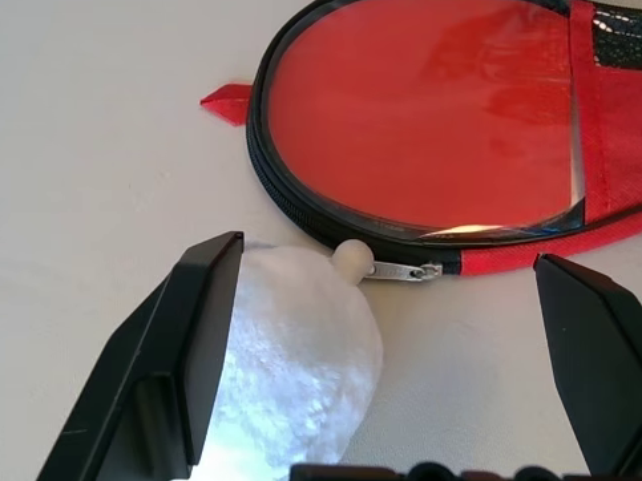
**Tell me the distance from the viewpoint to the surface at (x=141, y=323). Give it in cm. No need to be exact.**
Depth: 9 centimetres.

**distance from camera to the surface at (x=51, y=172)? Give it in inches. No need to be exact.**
It's 11 inches away.

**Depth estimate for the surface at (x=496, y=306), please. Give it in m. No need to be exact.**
The surface at (x=496, y=306) sits about 0.21 metres away.

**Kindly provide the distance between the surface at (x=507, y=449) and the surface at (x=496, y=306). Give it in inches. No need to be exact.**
About 2 inches.

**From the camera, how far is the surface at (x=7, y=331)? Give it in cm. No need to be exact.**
Approximately 23 centimetres.

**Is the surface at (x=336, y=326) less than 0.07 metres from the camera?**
No

